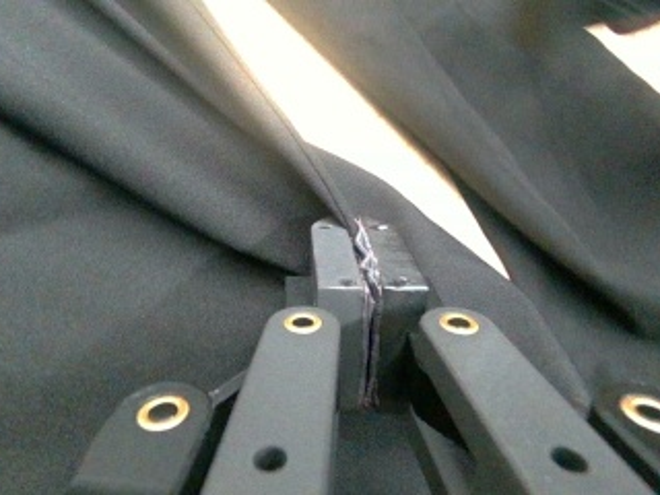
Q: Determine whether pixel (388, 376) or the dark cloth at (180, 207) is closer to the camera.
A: Pixel (388, 376).
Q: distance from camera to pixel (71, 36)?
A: 12.6 centimeters.
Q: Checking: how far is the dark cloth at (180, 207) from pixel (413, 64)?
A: 10.8 centimeters.
